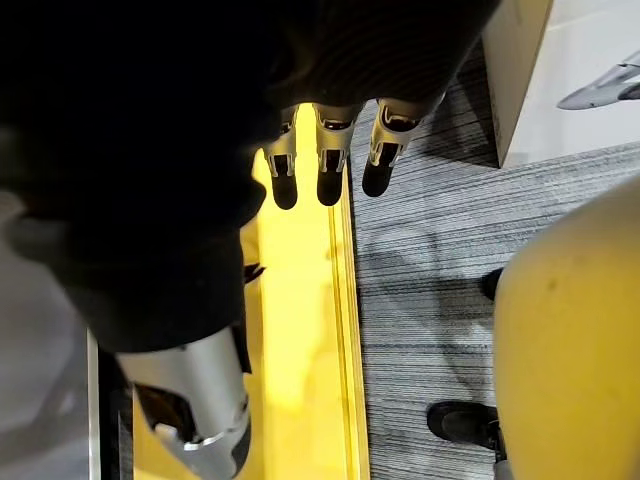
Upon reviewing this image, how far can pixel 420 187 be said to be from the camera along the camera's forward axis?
0.56 metres

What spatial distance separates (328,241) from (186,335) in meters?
0.38

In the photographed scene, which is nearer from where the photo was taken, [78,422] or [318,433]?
[318,433]

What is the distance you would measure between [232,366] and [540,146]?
51.1 centimetres

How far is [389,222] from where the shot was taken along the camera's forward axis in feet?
1.94

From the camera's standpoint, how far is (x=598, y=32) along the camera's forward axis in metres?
0.22

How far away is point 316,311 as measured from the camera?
437mm

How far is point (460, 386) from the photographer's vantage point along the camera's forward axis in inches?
20.68

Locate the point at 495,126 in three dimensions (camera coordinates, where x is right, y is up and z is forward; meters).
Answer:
(0.303, 0.205, 0.490)

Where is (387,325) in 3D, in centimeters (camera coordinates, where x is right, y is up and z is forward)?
(15.1, -14.5, 58.8)

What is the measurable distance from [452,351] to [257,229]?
403 mm

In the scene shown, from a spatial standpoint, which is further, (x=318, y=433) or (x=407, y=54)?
(x=318, y=433)

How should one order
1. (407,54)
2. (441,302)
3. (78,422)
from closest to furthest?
1. (407,54)
2. (441,302)
3. (78,422)

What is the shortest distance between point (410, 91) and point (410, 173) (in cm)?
54.1

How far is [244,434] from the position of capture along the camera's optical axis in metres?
0.09

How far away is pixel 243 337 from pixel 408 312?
537mm

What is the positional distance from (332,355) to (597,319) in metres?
0.32

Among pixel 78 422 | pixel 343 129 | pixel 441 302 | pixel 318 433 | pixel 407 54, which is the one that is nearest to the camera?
pixel 407 54

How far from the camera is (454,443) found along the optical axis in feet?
1.71

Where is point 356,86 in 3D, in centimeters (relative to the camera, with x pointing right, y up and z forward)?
(1.0, 3.6, 6.5)

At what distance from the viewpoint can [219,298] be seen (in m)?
0.07

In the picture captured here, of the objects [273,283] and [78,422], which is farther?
[78,422]

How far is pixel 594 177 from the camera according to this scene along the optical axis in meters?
0.43
